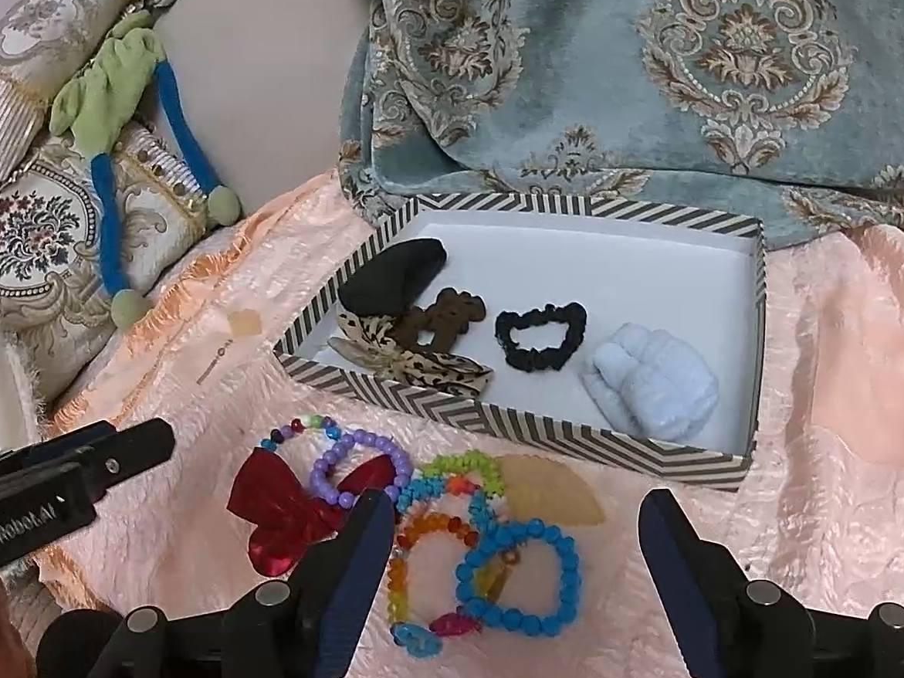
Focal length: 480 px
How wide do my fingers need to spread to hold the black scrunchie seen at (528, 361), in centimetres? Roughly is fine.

6cm

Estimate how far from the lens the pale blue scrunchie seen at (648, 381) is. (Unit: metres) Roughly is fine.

0.24m

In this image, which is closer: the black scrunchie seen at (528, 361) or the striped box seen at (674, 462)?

The striped box

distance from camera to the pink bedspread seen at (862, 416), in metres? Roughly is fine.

0.23m

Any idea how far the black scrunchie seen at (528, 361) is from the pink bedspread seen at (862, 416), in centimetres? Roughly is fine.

22cm

